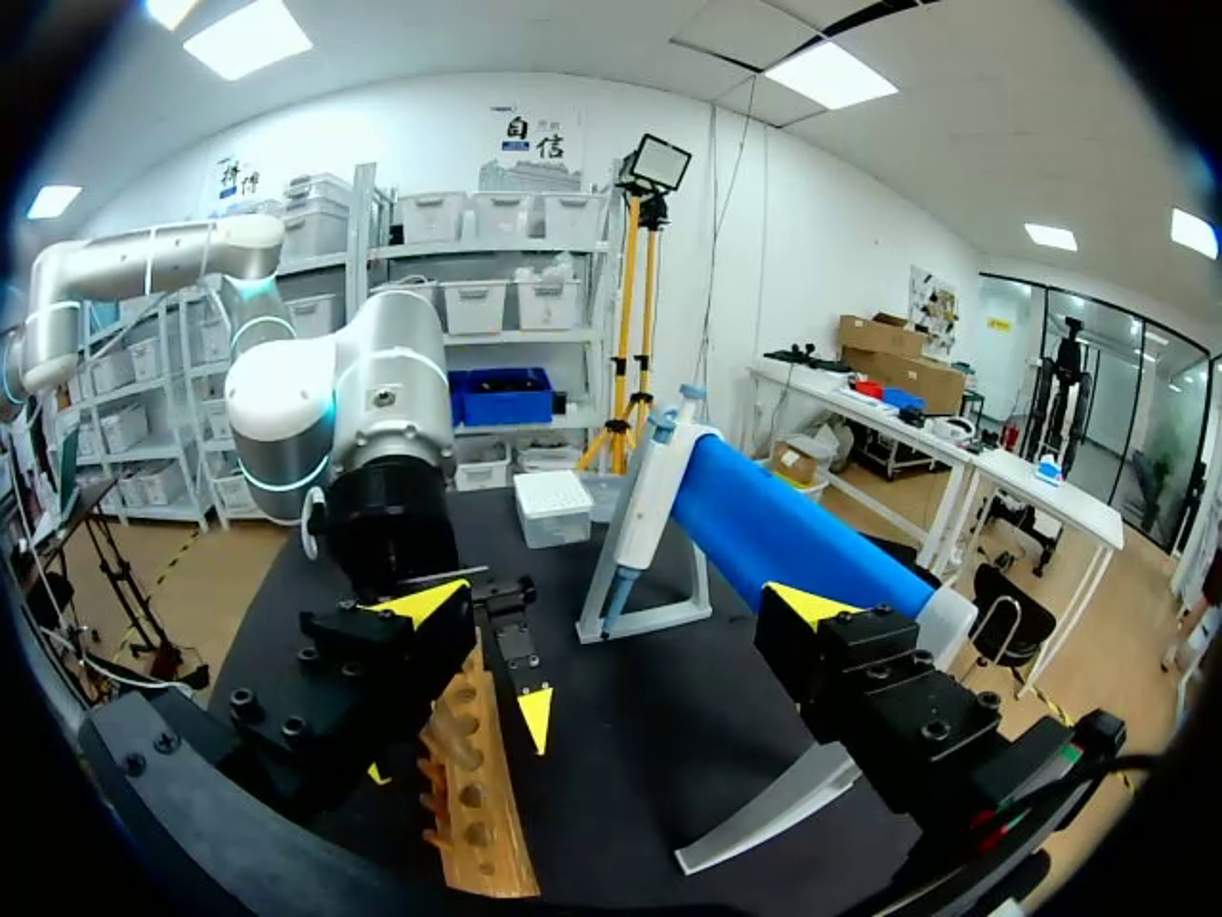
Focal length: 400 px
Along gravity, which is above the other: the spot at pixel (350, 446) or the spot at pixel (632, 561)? The spot at pixel (350, 446).
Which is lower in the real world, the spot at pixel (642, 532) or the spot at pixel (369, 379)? The spot at pixel (642, 532).
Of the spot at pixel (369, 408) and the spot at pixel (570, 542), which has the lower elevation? The spot at pixel (570, 542).
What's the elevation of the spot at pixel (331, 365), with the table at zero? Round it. 32 cm.
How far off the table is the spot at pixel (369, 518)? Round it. 28 cm.
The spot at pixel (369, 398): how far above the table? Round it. 30 cm.
